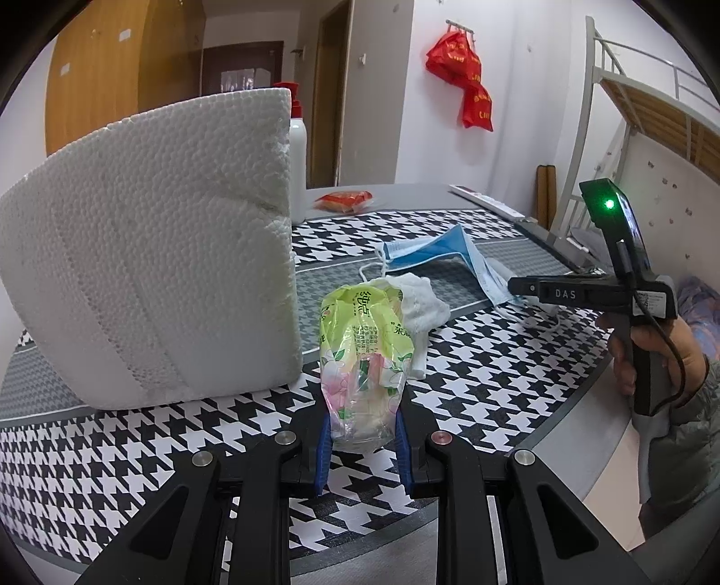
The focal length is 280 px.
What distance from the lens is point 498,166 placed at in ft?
5.082

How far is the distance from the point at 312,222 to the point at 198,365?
0.939 feet

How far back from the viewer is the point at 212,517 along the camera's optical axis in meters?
0.050

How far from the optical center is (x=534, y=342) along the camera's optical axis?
0.216 metres

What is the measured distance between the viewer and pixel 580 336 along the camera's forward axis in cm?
22.7

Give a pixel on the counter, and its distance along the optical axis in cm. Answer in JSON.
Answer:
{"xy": [495, 396], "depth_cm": 17.3}

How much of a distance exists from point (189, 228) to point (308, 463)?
0.305ft

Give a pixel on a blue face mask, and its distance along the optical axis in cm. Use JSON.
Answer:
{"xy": [448, 241], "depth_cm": 27.7}

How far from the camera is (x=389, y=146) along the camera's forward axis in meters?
1.319

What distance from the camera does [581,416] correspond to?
0.510ft

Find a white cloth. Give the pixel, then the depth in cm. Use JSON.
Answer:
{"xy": [423, 302], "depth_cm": 20.4}

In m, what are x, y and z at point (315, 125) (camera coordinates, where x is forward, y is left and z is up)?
(2.226, 0.460, 1.830)

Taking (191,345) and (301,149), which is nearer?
(191,345)

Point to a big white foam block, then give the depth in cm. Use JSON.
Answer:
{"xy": [153, 252], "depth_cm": 8.6}

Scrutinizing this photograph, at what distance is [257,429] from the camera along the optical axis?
0.145m

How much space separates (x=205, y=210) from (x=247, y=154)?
2.6 cm

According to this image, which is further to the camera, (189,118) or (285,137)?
(285,137)

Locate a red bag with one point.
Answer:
(464, 77)

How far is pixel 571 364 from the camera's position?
198 mm

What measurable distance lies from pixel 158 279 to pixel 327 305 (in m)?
0.078

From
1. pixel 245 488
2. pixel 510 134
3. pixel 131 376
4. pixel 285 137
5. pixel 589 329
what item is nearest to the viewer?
pixel 245 488

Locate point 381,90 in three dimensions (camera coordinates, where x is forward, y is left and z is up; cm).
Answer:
(119.4, -10.7, 126.3)

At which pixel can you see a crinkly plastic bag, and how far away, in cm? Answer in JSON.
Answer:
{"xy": [365, 360], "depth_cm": 10.4}
